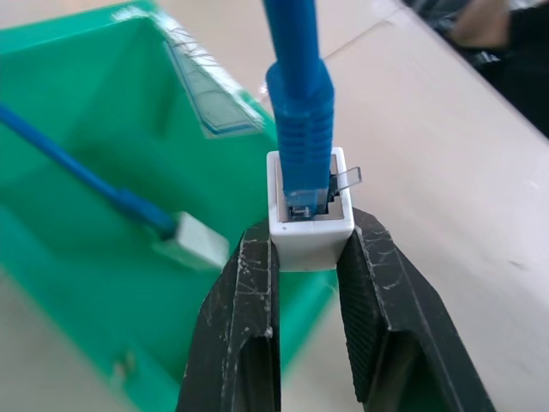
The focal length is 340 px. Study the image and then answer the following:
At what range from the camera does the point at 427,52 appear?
480 millimetres

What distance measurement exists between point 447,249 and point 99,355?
0.892 feet

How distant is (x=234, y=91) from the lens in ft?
0.544

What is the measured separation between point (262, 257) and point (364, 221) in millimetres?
27

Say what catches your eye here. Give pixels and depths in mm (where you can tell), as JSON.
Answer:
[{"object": "blue cable", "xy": [295, 95]}, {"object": "bin", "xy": [77, 129]}, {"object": "white coupler", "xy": [310, 215], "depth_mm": 79}]

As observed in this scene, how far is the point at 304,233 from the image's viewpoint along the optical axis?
0.251 ft

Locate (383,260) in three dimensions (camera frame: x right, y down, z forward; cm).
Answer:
(2.2, 1.1, 6.9)

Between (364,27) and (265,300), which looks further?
(364,27)

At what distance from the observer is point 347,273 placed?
7.8 cm

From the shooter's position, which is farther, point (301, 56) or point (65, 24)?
point (65, 24)

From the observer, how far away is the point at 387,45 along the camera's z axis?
427 millimetres

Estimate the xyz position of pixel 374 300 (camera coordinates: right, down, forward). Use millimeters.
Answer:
(18, 17, 61)

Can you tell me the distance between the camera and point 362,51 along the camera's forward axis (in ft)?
1.283

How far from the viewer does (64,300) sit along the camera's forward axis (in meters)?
0.102

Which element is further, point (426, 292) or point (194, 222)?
point (194, 222)

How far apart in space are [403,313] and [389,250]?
1.6 centimetres

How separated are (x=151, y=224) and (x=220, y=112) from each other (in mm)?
66

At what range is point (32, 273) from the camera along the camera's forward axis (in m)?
0.102
